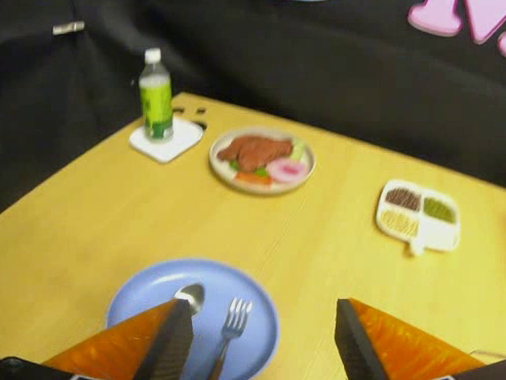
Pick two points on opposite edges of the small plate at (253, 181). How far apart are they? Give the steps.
Real size ≈ 21.0 cm
Edges: (209, 160), (315, 160)
Size in pixels = 315 - 209 = 106 px
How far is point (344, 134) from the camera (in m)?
0.84
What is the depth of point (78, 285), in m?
0.38
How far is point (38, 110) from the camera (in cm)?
81.8
